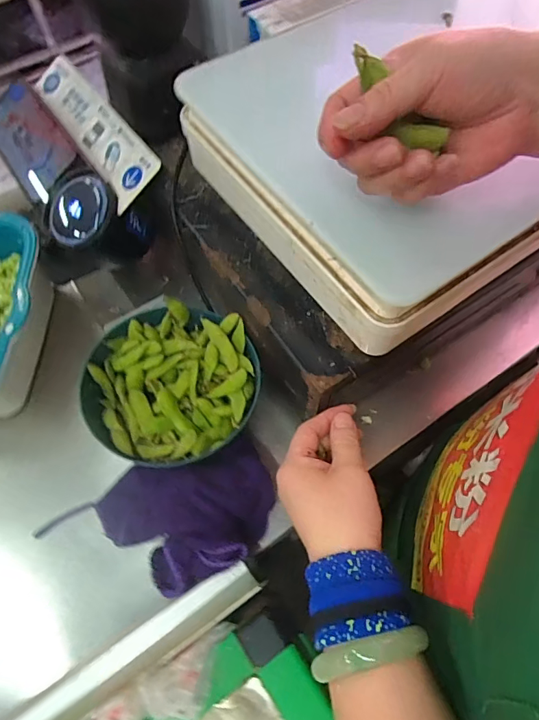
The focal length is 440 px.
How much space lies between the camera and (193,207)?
42.7 centimetres

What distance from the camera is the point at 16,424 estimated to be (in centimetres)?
45.7

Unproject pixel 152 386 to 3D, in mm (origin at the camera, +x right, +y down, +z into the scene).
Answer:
(-107, 25, 404)

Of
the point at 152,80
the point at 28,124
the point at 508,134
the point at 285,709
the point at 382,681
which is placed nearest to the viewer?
the point at 382,681

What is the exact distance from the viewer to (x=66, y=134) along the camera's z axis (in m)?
0.471

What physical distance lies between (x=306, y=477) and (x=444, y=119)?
0.220 metres

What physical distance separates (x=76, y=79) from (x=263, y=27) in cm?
22.9

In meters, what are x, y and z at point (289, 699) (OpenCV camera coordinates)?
(0.017, 0.286, 0.353)

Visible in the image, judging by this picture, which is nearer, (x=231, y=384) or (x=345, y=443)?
(x=345, y=443)

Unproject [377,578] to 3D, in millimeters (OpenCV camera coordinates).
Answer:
(62, 126, 243)

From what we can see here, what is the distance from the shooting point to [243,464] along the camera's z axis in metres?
0.368

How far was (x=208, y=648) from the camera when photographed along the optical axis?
36.7 centimetres

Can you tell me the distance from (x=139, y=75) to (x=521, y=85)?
1.123 feet

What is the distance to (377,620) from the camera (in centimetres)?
22.9

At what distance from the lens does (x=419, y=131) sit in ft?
0.795

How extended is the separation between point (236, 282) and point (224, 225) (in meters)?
0.065

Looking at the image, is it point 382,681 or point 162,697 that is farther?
point 162,697

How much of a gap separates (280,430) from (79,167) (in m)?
0.327

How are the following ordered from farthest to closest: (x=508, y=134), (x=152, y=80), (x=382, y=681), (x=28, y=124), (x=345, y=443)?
(x=28, y=124) → (x=152, y=80) → (x=345, y=443) → (x=508, y=134) → (x=382, y=681)

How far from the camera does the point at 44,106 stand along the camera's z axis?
0.497m

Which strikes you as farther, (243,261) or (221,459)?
(243,261)

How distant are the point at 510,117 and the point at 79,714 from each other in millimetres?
488

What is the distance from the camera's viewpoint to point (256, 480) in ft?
1.211
